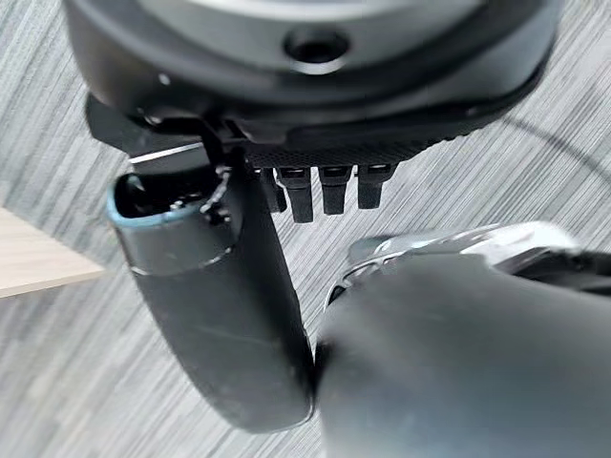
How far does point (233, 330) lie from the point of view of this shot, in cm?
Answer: Around 6.8 centimeters.
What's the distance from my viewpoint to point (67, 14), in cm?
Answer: Around 4.4 centimeters.
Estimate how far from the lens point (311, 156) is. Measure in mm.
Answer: Around 73 millimeters.
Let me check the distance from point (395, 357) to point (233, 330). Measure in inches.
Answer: Around 1.6 inches.
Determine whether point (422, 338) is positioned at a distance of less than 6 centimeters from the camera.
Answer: No.
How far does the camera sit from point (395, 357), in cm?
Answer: Around 7.2 centimeters.
